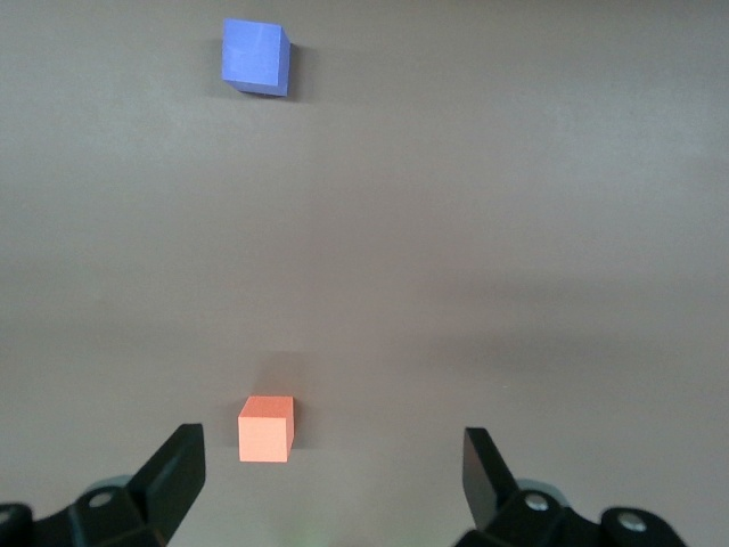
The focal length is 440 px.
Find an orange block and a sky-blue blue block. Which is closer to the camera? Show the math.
Orange block: at (267, 416), depth ≈ 55.5 cm
Sky-blue blue block: at (256, 48), depth ≈ 46.0 cm
Compare the depths: 46.0 < 55.5
Closer to the camera: sky-blue blue block
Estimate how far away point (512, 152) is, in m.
0.542
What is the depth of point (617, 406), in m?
0.617
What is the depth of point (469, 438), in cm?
14.8
